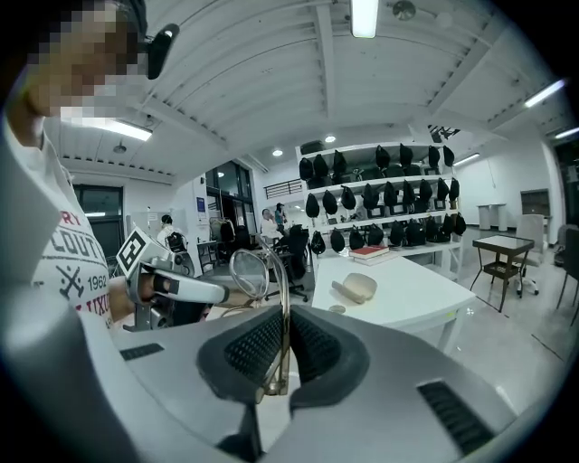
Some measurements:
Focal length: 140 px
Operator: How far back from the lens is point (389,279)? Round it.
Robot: 53 centimeters
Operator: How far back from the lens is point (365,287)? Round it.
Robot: 45 centimeters
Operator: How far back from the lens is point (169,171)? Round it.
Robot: 225 centimeters
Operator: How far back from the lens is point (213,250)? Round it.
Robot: 355 centimeters
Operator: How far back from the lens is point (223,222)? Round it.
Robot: 413 centimeters
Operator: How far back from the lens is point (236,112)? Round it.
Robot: 148 centimeters
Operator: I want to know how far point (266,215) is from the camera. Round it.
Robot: 274 centimeters
